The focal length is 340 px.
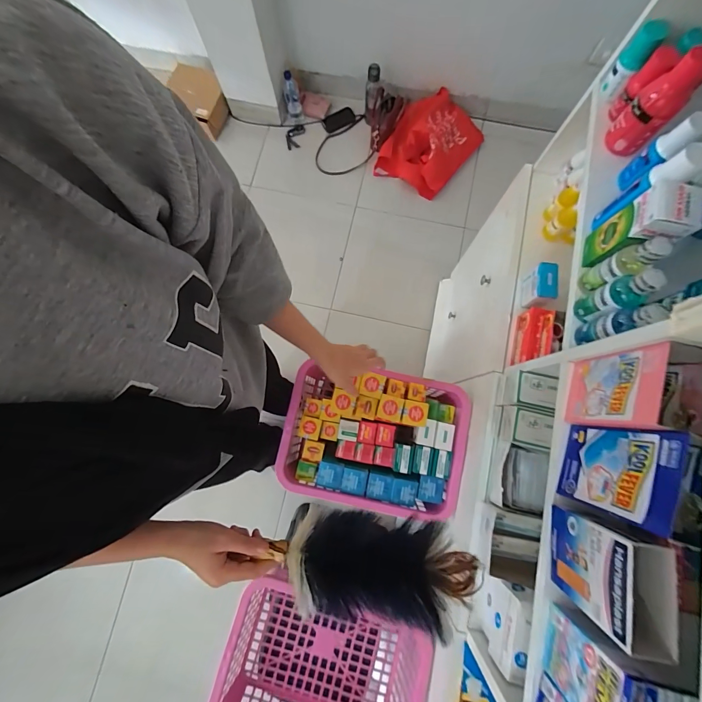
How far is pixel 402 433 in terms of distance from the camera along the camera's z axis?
2.927ft

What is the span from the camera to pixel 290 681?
0.792 m

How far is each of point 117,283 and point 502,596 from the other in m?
0.729

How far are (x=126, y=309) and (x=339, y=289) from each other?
129.4cm

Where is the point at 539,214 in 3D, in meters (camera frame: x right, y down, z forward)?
(0.433, -0.313, 0.772)

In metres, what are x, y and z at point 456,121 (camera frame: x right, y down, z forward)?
(0.455, -0.992, 1.452)

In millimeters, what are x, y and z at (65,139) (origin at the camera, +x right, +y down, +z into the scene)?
(-129, -96, 152)

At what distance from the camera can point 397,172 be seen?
151.5 cm

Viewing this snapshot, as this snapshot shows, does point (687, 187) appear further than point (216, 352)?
Yes

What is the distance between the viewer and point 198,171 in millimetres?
231

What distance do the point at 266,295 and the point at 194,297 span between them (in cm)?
16.2

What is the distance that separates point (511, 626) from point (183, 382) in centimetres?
60.9

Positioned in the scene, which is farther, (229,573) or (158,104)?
(229,573)

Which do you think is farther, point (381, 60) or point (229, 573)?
point (381, 60)

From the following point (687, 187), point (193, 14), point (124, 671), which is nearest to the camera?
point (687, 187)

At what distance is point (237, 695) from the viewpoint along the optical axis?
2.462 feet

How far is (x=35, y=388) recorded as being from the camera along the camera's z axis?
19.2 cm

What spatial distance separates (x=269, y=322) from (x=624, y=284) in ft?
1.545

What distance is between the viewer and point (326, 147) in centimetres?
157.4

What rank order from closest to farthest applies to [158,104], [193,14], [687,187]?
[158,104]
[687,187]
[193,14]

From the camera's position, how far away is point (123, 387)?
0.766 feet

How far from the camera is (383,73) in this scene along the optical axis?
1.541 m

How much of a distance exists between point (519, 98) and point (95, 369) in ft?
6.199
